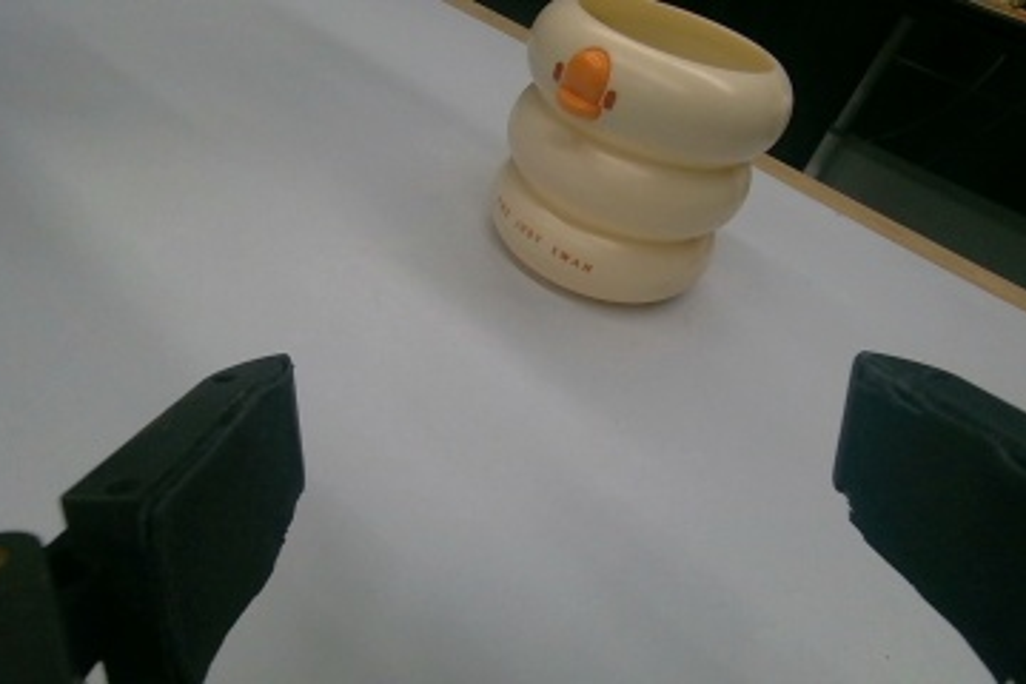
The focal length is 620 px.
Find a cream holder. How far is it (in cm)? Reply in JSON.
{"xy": [654, 78], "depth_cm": 20.0}
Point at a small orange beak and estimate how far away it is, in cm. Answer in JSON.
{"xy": [585, 98], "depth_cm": 20.7}
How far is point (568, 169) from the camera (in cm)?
22.8
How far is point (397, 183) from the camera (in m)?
0.295
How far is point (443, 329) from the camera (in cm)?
22.8
